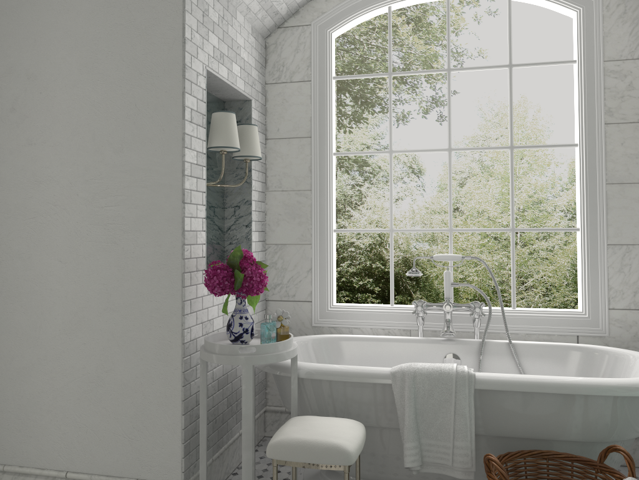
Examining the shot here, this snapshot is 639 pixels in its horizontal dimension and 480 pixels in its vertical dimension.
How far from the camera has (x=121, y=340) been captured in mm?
2705

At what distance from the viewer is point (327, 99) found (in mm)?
3745

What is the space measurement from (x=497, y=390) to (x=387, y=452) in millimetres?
636

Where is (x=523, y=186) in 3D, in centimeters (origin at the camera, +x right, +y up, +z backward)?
(306, 45, -828)

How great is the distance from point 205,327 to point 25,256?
994 millimetres

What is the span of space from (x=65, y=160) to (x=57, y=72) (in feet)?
1.49

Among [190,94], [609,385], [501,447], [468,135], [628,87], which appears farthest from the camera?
[468,135]

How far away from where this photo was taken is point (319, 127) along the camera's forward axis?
375 cm

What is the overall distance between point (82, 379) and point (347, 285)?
6309 mm

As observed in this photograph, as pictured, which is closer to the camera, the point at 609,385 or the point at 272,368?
the point at 609,385

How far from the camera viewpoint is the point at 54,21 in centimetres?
284

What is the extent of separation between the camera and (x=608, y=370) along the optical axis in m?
2.95

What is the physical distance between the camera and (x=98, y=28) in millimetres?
2782

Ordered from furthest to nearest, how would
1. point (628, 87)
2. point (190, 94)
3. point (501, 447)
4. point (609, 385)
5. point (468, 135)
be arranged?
point (468, 135) > point (628, 87) > point (190, 94) > point (501, 447) > point (609, 385)

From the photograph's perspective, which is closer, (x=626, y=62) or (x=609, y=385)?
(x=609, y=385)

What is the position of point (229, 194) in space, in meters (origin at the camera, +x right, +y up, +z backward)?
(-0.59, 0.14, -3.59)

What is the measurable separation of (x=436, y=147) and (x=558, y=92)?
193 cm

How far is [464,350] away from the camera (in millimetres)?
3223

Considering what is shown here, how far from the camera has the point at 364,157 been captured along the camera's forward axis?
8.83m

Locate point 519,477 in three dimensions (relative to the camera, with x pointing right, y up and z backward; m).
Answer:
(0.82, -1.07, -2.28)

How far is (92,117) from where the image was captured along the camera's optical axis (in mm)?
2775

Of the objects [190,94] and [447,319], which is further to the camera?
[447,319]

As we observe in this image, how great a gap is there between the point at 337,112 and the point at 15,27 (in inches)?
251
